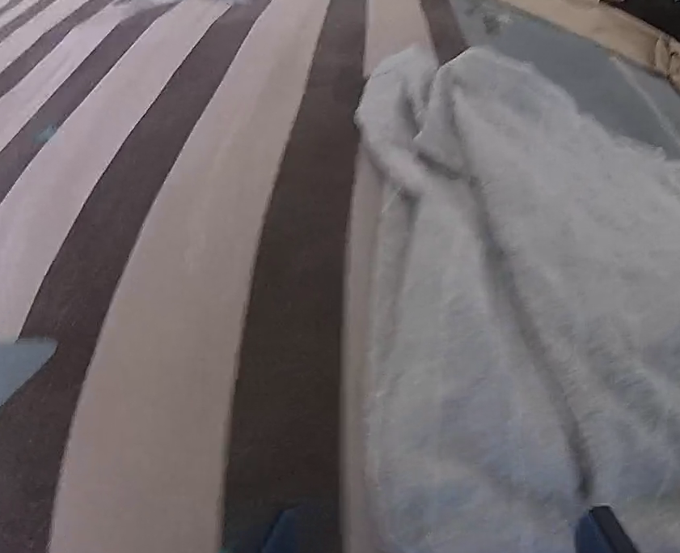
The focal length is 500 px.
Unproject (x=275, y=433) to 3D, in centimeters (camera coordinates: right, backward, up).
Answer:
(-2.4, -17.5, -5.5)

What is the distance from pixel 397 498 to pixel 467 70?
0.262 meters

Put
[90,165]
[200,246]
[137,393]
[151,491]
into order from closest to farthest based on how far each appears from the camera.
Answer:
[151,491], [137,393], [200,246], [90,165]

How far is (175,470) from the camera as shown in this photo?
0.164 m

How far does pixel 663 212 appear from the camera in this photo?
0.941 ft

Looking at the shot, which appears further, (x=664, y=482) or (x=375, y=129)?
(x=375, y=129)

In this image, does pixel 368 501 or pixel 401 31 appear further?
pixel 401 31

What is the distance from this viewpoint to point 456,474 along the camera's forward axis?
0.539 feet

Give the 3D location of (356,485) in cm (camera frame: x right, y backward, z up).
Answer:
(0.4, -16.3, -7.1)

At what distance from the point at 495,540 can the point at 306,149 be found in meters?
0.236

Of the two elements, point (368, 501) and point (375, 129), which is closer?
point (368, 501)

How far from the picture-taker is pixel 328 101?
34.2cm

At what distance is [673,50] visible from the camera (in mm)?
590

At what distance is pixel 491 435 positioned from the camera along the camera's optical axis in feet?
0.560

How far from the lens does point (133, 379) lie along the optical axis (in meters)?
0.187

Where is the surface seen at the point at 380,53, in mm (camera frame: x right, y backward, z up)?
(26, -413, 197)

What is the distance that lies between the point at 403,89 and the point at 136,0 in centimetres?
38.5

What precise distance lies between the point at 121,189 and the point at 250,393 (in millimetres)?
154

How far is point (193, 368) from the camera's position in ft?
0.631

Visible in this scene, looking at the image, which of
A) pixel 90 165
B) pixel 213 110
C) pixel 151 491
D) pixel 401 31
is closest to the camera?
pixel 151 491

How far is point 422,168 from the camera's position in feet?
0.930

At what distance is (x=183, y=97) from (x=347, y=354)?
0.243 m

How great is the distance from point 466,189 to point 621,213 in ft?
0.324
